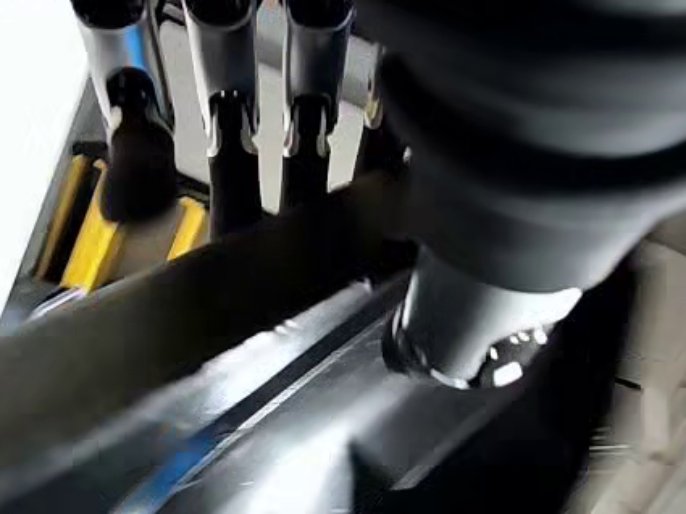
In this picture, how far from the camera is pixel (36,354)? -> 78mm
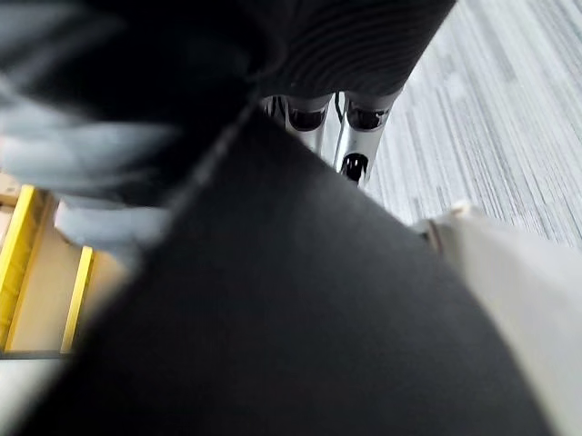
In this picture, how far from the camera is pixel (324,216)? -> 70mm
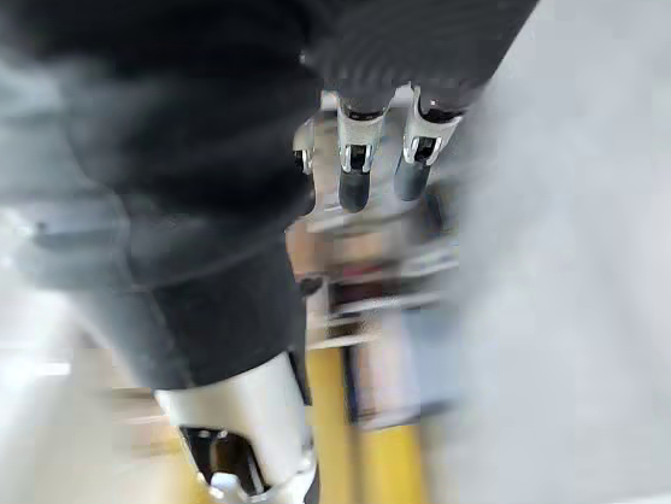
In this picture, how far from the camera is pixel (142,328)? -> 64mm
